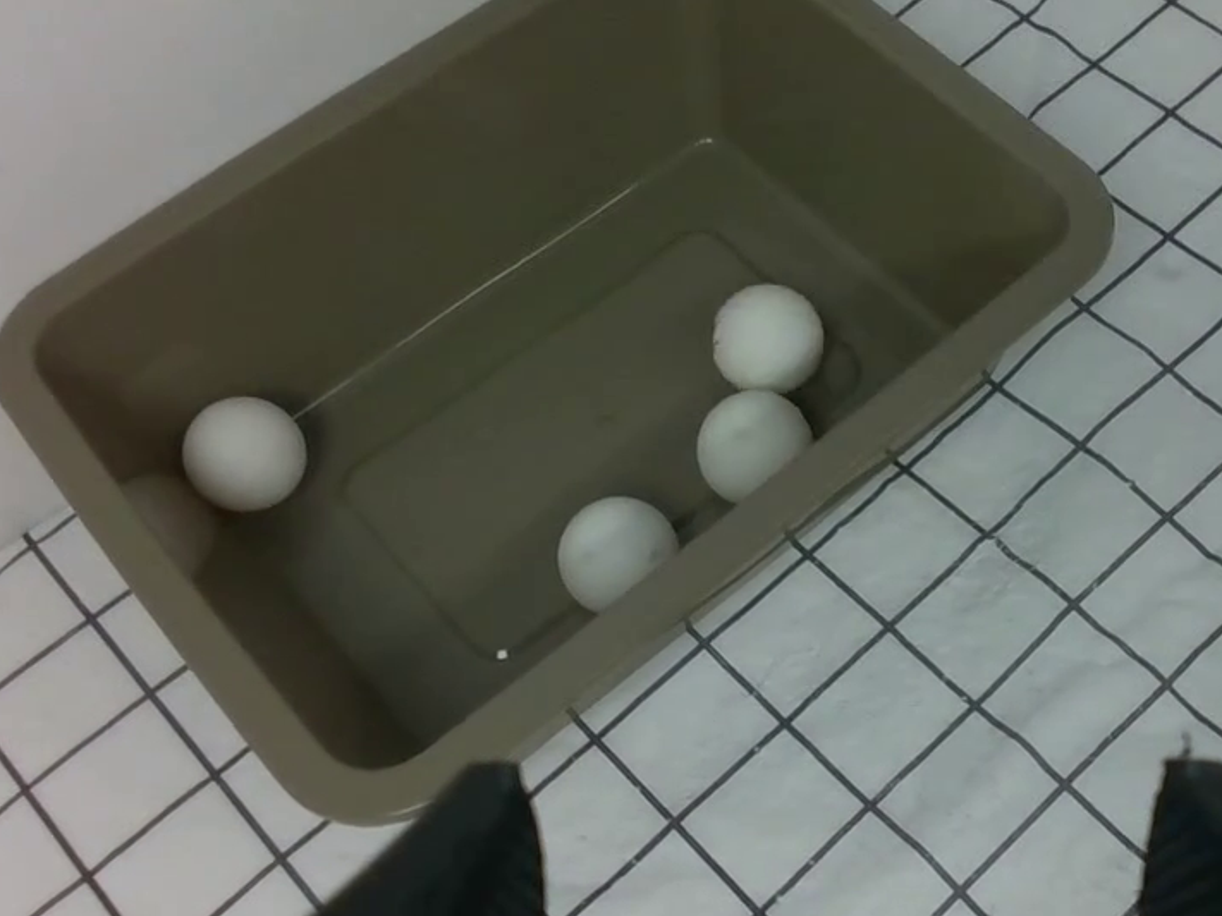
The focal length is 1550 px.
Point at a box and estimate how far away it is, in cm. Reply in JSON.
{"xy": [471, 121], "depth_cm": 55.3}
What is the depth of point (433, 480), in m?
0.560
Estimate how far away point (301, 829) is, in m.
0.498
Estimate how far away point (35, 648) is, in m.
0.538
